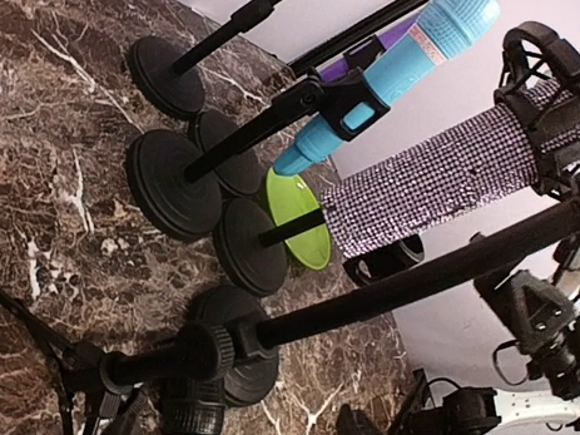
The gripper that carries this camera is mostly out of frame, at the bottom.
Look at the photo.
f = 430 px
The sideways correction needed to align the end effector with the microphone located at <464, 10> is 162 mm right.
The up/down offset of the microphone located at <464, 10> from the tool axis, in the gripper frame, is 111 mm up.
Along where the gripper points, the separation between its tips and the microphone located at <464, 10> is 224 mm.
